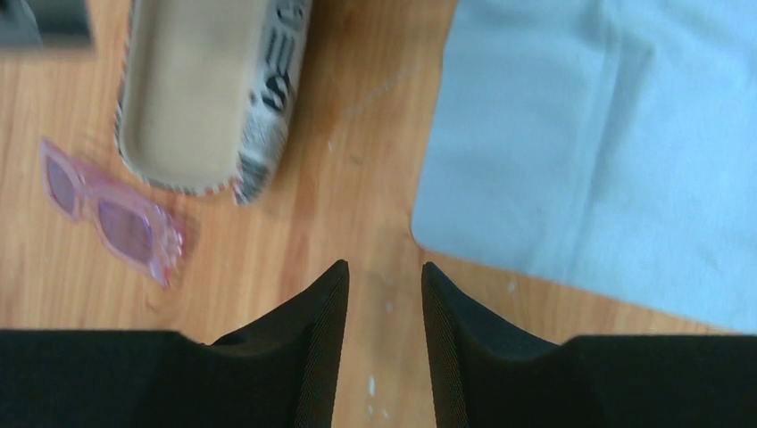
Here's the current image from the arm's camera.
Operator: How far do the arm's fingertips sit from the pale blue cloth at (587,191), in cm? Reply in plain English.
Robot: The distance separating the pale blue cloth at (587,191) from the fingertips is 8.1 centimetres.
